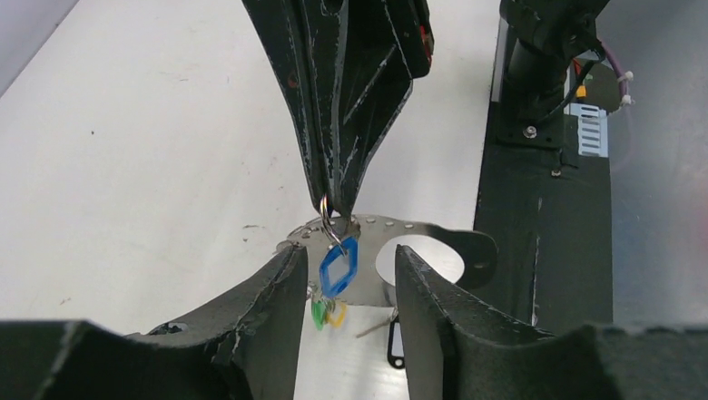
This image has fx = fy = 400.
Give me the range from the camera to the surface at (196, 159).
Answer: 486 millimetres
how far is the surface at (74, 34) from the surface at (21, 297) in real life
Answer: 437 millimetres
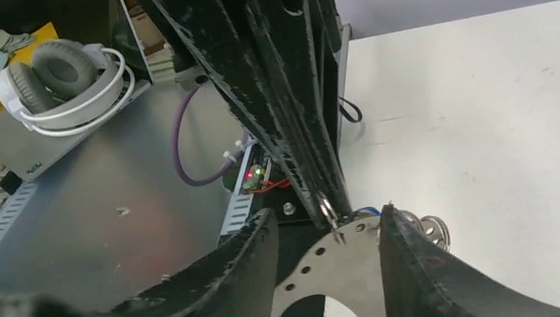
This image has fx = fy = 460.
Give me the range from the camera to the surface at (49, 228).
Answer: 623 millimetres
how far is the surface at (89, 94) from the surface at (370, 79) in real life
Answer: 424 millimetres
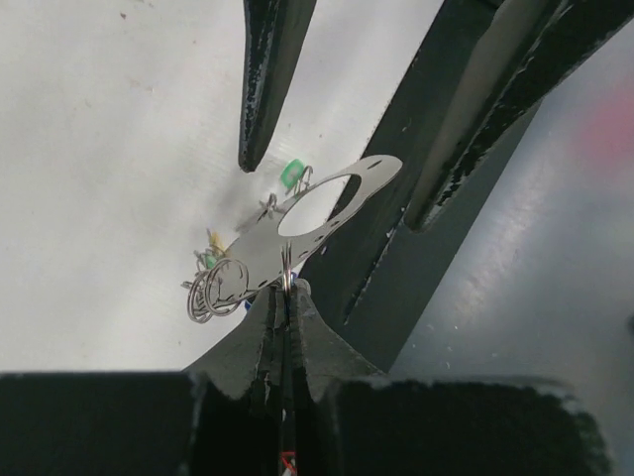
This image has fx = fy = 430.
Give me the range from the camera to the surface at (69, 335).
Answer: 372 millimetres
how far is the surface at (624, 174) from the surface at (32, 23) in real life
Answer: 563 millimetres
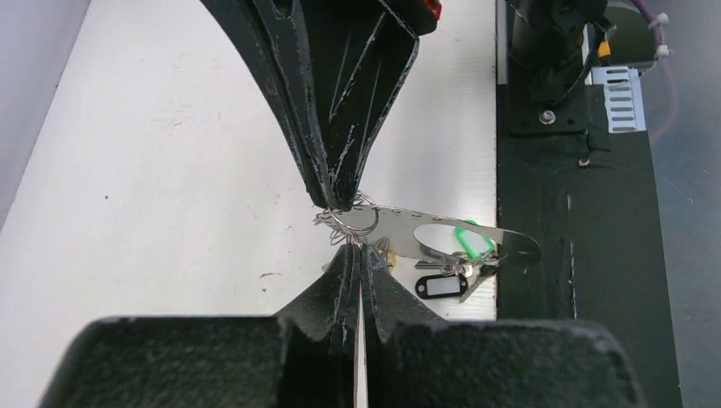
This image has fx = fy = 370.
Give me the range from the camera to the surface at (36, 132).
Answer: 581 millimetres
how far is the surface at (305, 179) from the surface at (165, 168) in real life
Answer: 401 millimetres
